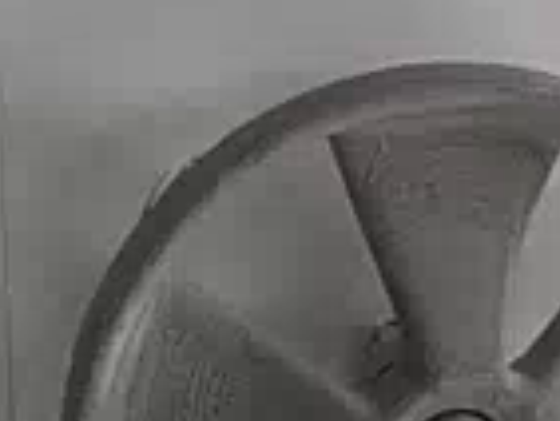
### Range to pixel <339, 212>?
~0.412 metres

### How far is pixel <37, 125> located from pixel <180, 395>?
~0.167 metres

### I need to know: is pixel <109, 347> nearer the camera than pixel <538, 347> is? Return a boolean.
True

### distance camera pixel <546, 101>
~0.267 metres

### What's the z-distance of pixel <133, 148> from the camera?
~0.407 metres

